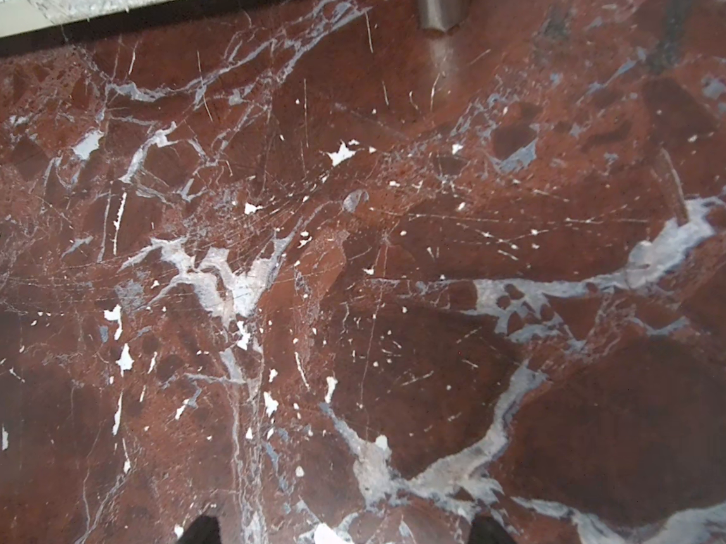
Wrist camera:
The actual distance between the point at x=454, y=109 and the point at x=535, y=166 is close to 42 millimeters.
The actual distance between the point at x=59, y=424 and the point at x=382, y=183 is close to 197 millimeters.
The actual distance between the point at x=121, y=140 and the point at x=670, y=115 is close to 261 millimeters.
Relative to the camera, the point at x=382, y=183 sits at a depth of 193 millimeters.
